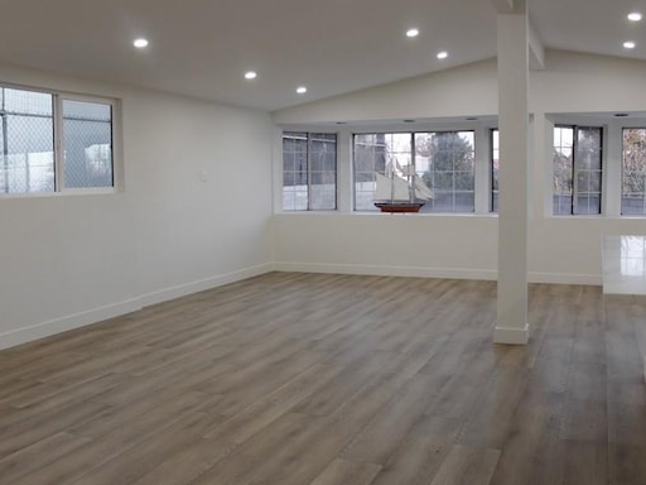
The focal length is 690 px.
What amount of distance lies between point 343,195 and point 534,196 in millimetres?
3002

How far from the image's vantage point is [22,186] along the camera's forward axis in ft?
18.9

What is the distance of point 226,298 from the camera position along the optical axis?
759 cm

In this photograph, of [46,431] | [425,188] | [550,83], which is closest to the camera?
[46,431]

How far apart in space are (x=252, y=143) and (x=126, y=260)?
301cm

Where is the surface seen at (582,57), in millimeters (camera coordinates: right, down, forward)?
(3003, -2142, 7977)

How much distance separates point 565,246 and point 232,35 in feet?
15.8

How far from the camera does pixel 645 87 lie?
25.7ft

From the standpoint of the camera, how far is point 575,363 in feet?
16.1

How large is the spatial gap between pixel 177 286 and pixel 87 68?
8.77 ft

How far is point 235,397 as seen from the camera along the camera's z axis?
13.8ft

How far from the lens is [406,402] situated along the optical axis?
4106mm

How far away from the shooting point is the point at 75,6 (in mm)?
4515

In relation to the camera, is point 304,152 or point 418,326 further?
point 304,152

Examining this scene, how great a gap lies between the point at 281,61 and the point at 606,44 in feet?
11.3

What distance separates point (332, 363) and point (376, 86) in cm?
501

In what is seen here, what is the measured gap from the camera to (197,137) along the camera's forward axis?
8031mm

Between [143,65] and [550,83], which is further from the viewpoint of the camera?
[550,83]

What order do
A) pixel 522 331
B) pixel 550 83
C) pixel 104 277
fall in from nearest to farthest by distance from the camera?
pixel 522 331, pixel 104 277, pixel 550 83

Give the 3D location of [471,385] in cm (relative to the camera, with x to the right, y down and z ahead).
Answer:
(95, 92, 441)

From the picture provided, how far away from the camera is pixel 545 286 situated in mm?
8158

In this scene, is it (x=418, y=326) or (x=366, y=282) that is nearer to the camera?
(x=418, y=326)

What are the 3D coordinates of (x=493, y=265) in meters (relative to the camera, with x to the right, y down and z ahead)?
(2.15, 0.29, 8.67)
